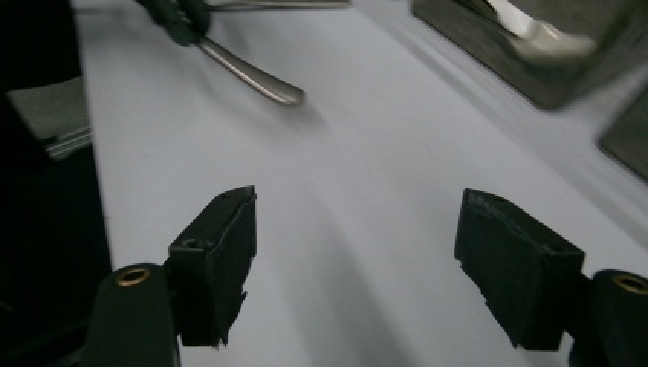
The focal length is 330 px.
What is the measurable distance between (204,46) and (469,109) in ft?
0.590

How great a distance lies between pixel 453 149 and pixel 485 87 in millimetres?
59

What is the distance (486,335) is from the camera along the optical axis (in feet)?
0.462

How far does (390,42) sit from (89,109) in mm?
240

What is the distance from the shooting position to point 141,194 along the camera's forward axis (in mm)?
203

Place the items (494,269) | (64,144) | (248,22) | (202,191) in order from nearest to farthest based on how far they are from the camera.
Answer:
(494,269), (202,191), (248,22), (64,144)

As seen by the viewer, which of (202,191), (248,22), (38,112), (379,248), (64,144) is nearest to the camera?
(379,248)

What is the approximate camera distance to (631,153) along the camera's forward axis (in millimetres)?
172

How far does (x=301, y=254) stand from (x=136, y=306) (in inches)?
4.56

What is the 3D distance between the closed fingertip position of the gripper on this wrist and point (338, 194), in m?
0.076

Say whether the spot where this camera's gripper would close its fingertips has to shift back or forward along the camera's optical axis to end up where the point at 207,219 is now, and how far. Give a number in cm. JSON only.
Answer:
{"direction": "back", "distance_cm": 3.4}

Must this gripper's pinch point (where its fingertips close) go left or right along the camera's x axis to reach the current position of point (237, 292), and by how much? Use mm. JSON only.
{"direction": "left", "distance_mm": 30}

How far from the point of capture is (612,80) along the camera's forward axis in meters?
0.206

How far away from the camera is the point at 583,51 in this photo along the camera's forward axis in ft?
0.558

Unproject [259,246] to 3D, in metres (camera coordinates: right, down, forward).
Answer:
(-0.034, 0.033, 0.175)

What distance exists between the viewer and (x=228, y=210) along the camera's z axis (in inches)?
3.25

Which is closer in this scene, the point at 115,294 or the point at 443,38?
the point at 115,294

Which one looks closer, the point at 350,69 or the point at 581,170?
the point at 581,170

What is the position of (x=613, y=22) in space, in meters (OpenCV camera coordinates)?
(0.135, -0.075, 0.154)

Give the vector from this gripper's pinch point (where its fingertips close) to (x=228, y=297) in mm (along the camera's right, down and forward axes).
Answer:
(-30, 19, -38)

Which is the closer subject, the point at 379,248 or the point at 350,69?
the point at 379,248

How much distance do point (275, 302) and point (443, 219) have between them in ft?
0.310

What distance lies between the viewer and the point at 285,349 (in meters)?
0.146

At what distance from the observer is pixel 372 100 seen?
227 mm

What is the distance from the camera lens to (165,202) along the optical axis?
19.8cm

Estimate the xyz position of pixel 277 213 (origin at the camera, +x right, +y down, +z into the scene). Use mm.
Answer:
(-26, 17, 186)

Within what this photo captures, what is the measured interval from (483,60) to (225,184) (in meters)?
0.193
